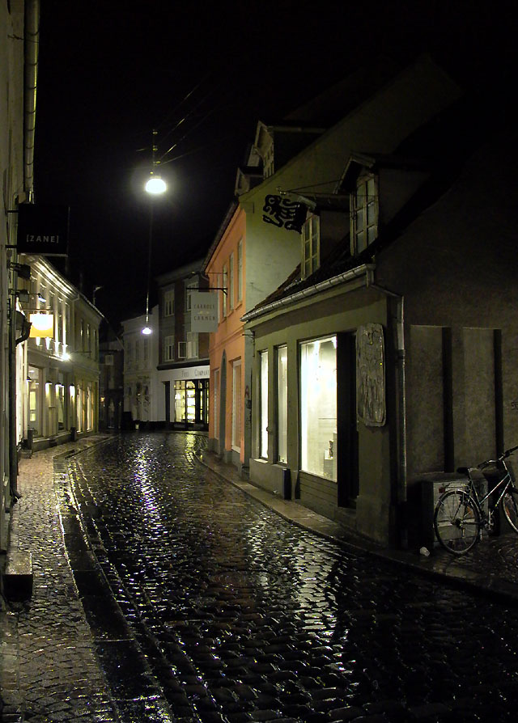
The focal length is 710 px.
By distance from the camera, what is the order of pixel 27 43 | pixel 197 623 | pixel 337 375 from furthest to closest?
1. pixel 337 375
2. pixel 27 43
3. pixel 197 623

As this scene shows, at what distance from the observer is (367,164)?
36.9 ft

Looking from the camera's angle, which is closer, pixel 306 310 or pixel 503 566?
pixel 503 566

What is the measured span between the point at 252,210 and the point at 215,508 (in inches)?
386

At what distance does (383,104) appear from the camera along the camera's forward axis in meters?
18.8

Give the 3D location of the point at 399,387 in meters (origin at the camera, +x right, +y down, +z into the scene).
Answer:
(2.02, 0.38, 10.20)

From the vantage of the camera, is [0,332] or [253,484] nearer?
[0,332]

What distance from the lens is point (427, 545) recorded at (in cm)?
971

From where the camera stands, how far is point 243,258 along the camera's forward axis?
69.3ft

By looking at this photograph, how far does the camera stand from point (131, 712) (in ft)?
15.8

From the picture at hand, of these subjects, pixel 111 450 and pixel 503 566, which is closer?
pixel 503 566

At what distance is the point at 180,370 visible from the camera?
51.4 m

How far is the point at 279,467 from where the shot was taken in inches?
619

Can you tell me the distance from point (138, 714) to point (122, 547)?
19.1 feet

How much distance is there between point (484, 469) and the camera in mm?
10789

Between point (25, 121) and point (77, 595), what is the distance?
9.01 m

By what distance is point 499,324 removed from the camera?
10.9m

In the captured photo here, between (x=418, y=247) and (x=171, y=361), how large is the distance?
4381 cm

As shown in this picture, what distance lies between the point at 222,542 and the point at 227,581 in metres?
2.21

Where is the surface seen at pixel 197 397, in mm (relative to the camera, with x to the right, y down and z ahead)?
(-4232, 2494, 48969)

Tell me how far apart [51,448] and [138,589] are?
73.6 ft

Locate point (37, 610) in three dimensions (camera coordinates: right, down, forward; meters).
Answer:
(-2.26, 2.54, 7.23)

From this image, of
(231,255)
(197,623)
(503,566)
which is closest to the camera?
(197,623)
